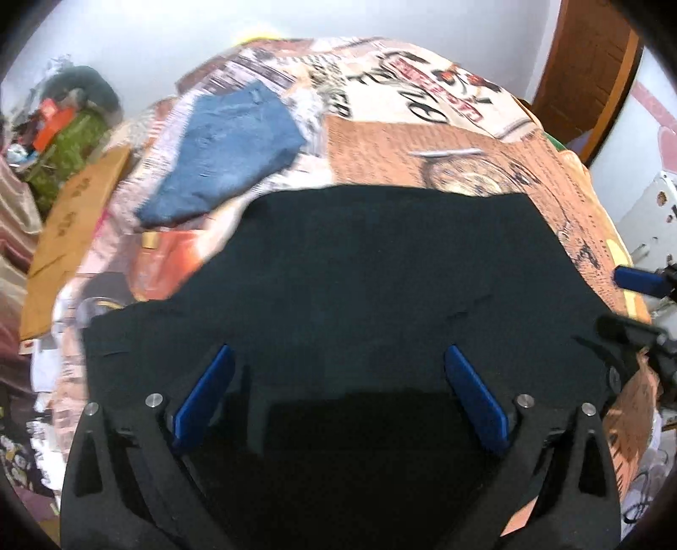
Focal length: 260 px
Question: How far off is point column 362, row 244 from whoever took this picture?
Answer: around 164 mm

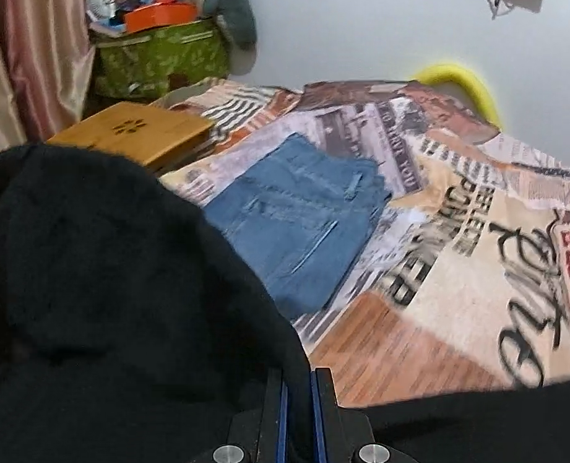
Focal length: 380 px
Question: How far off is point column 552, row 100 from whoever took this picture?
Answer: around 1087 mm

